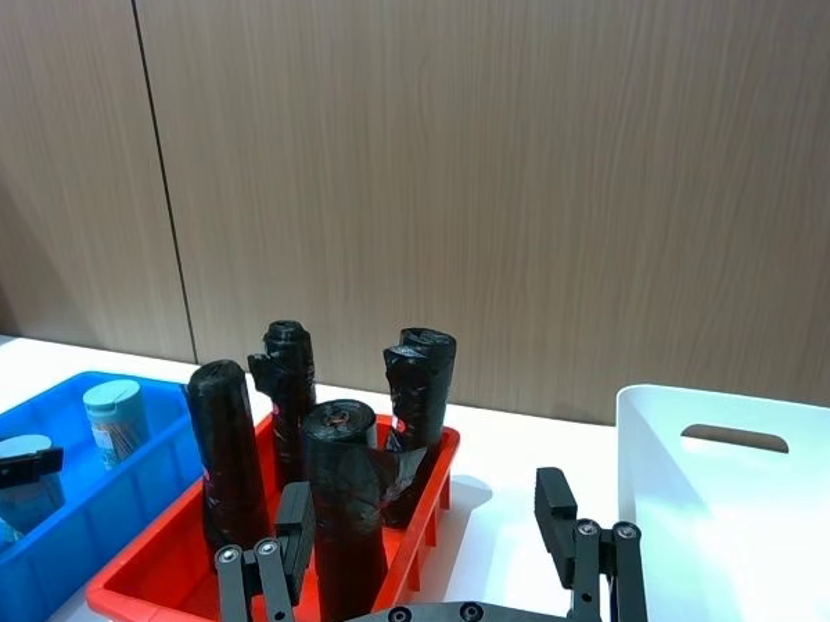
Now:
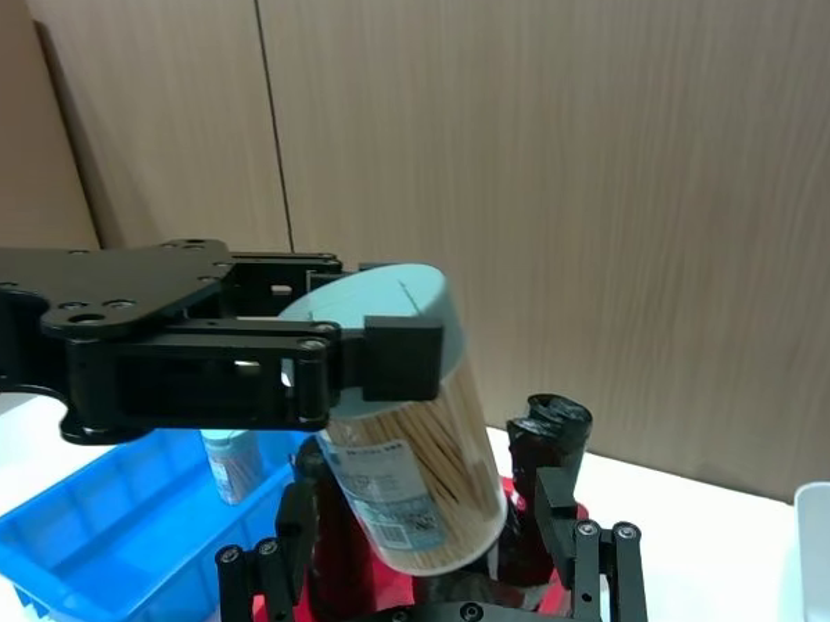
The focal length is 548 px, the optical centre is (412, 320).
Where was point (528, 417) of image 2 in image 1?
[402, 344]
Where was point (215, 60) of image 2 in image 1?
[89, 43]
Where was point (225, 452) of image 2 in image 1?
[109, 418]
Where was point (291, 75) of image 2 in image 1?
[171, 60]
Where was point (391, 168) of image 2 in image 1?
[272, 149]
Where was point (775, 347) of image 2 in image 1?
[604, 293]
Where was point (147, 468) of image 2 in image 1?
hidden
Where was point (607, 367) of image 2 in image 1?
[474, 325]
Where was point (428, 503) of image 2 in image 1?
moved
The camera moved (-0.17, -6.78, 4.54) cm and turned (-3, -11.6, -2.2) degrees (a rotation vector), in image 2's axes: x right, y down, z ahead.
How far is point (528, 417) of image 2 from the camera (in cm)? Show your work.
Same point in image 1: (402, 344)
Lens distortion: small
Without the rotation = (402, 344) rotated by (3, 11.6, 2.2) degrees = (514, 317)
Parallax in y = 317 - 417 = -100 px
Pixels from centre = 317 - 320 = -3 px
Depth = (focal length × move down - pixels from centre × move ahead) / parallax = (548 × (-6.78) - (-3) × 4.54) / (-100) = (-3715.44 - (-13.62)) / (-100) = -3701.82 / (-100) = 37.0 cm
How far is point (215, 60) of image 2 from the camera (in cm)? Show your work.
Same point in image 1: (89, 43)
Lens distortion: small
Without the rotation = (89, 43) rotated by (3, 11.6, 2.2) degrees = (228, 23)
Parallax in y = 23 - 60 = -37 px
Pixels from centre = 23 - 320 = -297 px
Depth = (focal length × move down - pixels from centre × move ahead) / parallax = (548 × (-6.78) - (-297) × 4.54) / (-37) = (-3715.44 - (-1348.38)) / (-37) = -2367.06 / (-37) = 64.0 cm
